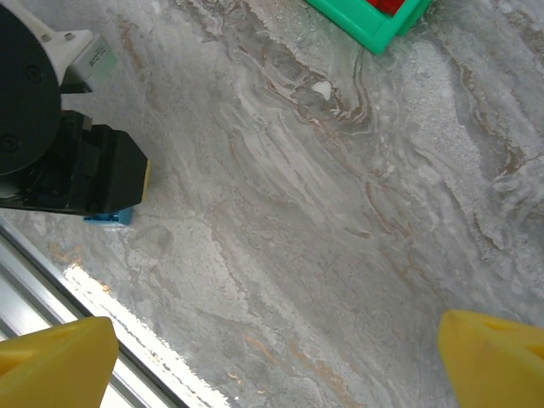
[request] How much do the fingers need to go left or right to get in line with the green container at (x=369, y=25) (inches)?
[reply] right: 3.6 in
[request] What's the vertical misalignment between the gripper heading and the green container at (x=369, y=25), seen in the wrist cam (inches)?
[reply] up: 3.6 in
